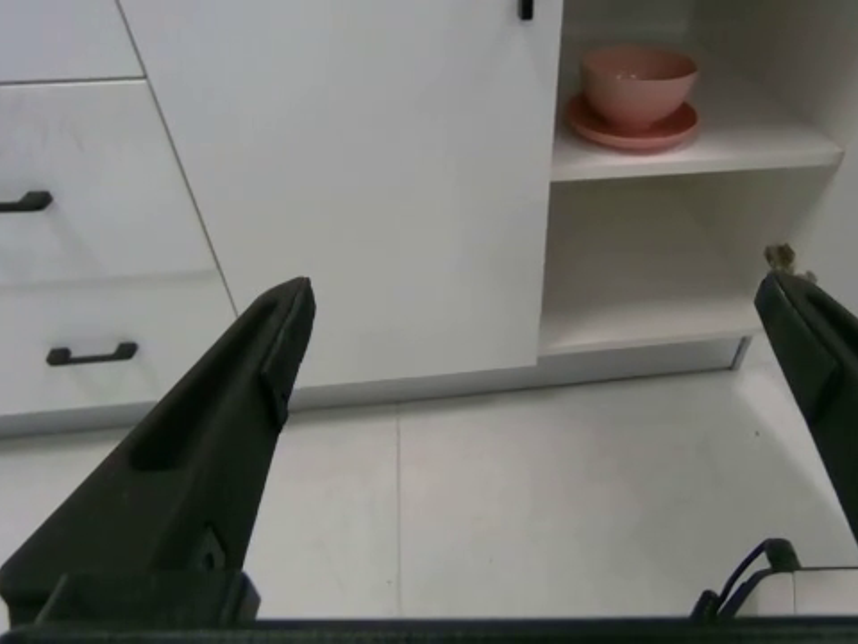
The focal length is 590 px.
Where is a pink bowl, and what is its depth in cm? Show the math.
Location: (617, 90)
Edges: (583, 87), (690, 87)
Size in pixels = 690 - 583 = 107 px
Physical size ≈ 12.7 cm
Depth = focal length * physical size / size in pixels = 590 * 12.7 / 107 = 70.0 cm
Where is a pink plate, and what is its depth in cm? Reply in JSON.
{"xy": [676, 126], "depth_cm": 72.1}
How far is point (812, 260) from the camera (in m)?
0.788
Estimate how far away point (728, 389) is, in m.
0.941
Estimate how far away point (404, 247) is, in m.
0.692
